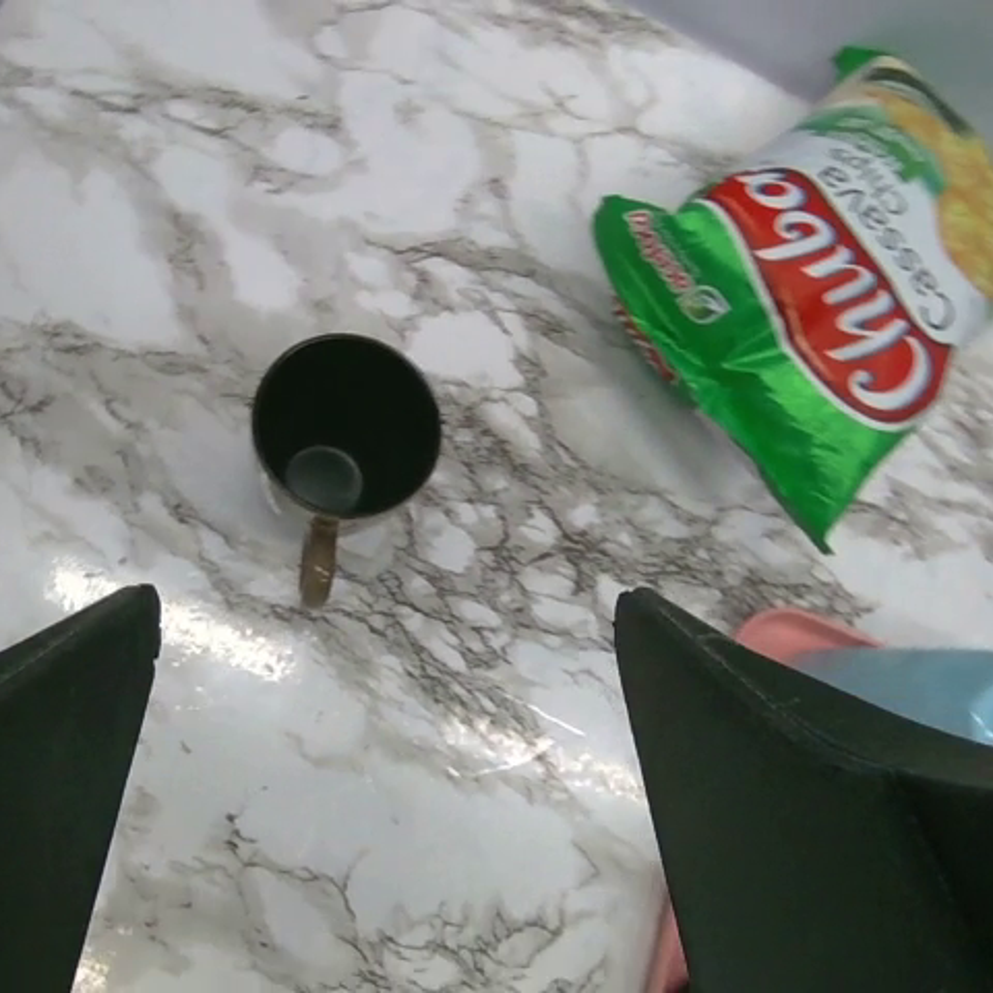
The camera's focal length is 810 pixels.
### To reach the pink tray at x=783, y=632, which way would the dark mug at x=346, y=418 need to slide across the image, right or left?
right

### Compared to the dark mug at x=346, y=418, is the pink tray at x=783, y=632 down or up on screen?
down

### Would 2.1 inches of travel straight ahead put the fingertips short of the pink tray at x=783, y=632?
yes

